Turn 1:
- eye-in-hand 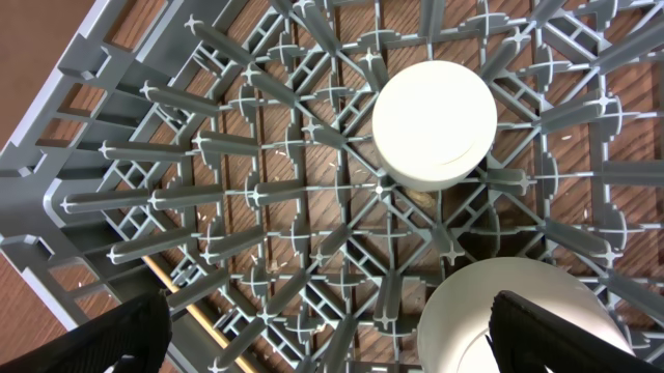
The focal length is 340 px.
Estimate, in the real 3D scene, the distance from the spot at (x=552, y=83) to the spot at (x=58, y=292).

around 39 cm

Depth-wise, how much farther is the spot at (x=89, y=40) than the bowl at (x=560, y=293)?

around 5 cm

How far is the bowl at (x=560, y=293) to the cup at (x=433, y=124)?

around 11 cm

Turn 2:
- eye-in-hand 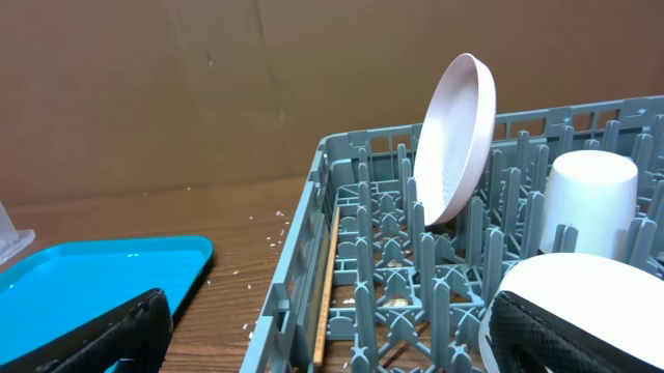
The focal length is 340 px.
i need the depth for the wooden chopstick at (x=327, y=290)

around 32 cm

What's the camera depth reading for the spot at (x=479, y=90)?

around 28 cm

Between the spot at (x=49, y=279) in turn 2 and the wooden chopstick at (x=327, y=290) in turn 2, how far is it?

around 40 cm

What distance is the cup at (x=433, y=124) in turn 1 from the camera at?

around 16 cm

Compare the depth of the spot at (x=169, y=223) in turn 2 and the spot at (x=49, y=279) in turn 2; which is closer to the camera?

the spot at (x=49, y=279) in turn 2

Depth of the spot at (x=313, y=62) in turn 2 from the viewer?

around 55 cm

